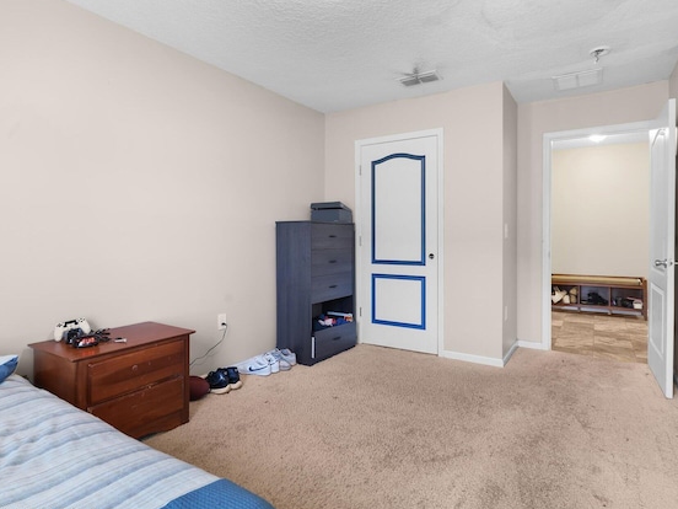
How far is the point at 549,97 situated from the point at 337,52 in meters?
2.20

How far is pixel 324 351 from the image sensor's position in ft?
12.4

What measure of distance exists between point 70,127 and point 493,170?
3078 millimetres

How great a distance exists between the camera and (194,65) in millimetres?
3089

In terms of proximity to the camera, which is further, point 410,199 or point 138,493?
point 410,199

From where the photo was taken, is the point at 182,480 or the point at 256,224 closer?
the point at 182,480

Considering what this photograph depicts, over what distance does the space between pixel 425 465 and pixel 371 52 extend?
8.68 ft

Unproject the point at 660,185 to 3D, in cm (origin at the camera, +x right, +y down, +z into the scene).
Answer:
(243, -52, 303)

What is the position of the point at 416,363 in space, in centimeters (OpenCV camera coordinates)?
(69, 96, 364)

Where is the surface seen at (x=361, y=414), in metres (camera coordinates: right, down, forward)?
(0.15, 1.01, 2.62)

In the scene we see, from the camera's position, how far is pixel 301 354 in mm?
3683

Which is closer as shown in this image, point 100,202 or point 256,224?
point 100,202

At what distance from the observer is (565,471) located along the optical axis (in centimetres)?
196

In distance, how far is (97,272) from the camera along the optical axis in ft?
8.33

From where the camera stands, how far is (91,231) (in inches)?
98.7

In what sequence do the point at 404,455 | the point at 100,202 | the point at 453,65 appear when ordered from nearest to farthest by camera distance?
1. the point at 404,455
2. the point at 100,202
3. the point at 453,65

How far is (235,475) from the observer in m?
1.98

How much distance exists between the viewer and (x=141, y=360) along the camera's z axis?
227cm

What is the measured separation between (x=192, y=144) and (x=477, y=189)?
7.82 feet

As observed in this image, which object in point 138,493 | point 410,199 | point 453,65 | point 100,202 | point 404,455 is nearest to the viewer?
point 138,493

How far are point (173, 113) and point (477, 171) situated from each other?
98.2 inches

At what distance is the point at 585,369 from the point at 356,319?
2.12 metres

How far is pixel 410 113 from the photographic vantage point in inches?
155
